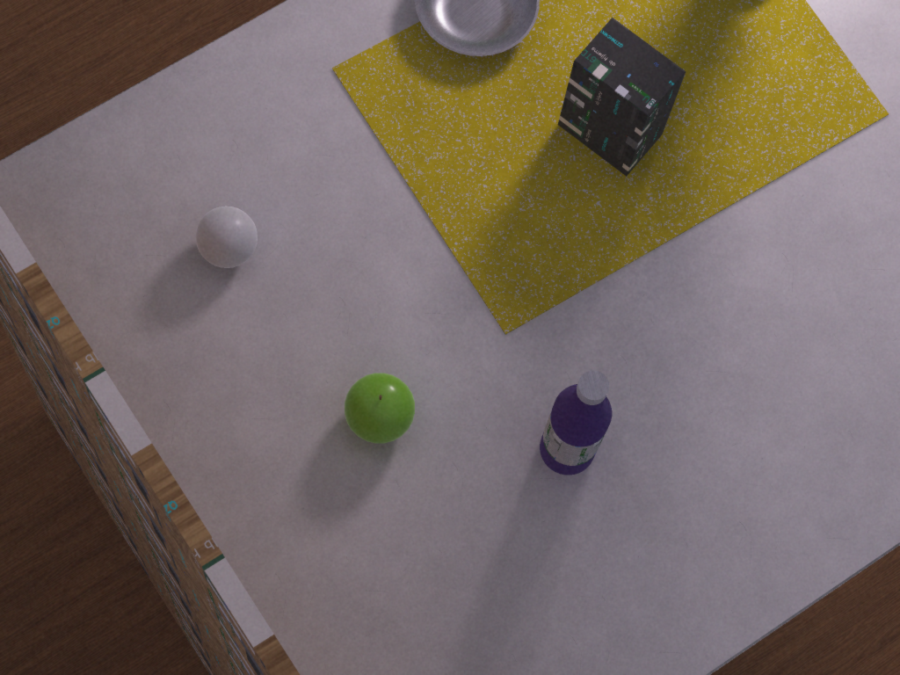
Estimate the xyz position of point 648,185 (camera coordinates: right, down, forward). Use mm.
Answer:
(223, -171, 2251)

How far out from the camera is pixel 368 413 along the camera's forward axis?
2084mm

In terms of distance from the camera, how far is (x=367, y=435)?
209.6 centimetres

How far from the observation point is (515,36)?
7.485ft

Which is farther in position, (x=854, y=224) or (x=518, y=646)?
(x=854, y=224)

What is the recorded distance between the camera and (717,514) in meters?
2.138

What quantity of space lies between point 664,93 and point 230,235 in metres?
0.483

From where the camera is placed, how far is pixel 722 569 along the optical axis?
6.952 feet

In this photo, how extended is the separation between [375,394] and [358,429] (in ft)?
0.140

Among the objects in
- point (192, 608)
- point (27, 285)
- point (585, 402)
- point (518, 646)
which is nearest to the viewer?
point (27, 285)

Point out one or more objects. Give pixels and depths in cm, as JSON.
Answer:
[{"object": "box", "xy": [620, 96], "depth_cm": 210.6}]

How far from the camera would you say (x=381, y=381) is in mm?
2097

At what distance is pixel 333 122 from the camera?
225.7cm

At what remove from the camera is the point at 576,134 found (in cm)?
225.5

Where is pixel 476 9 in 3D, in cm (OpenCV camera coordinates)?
(3.1, -37.7, 230.4)

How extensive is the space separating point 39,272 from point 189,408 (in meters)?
0.435

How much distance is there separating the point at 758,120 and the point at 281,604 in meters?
0.770

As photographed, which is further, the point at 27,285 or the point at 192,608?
the point at 192,608
